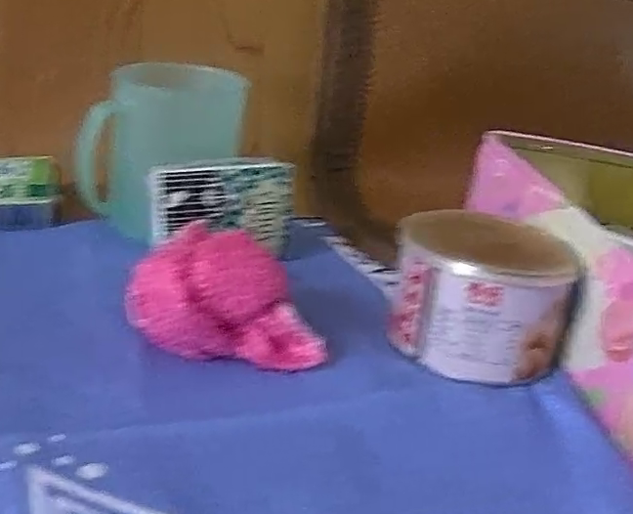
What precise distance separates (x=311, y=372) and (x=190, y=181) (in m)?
0.133

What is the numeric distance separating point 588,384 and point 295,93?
0.308m

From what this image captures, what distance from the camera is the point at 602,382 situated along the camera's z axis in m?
0.303

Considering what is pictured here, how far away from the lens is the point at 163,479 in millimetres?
231

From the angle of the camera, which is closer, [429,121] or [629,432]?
[629,432]

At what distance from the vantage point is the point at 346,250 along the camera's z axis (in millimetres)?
444

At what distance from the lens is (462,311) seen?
305mm

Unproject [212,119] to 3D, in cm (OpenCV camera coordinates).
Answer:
(-5.9, -8.1, 41.6)

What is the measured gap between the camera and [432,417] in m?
0.285

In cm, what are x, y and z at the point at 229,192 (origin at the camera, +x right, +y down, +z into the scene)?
(-4.6, -3.5, 38.9)

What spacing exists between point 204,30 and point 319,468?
13.62 inches

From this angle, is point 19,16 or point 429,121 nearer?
point 19,16

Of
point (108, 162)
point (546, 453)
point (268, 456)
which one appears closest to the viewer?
point (268, 456)

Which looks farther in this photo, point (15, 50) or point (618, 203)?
point (618, 203)

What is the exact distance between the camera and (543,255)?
0.321m

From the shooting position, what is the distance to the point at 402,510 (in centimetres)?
23.3

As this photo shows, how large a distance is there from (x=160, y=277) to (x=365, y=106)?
0.282m

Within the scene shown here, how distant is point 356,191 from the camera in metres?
0.534

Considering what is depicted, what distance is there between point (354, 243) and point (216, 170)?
0.115m

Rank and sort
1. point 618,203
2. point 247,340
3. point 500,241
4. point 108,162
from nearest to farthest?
point 247,340
point 500,241
point 108,162
point 618,203

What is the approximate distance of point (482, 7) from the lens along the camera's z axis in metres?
0.524

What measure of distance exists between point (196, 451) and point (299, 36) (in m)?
0.356

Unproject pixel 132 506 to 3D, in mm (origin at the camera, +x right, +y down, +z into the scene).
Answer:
(-58, 79, 217)
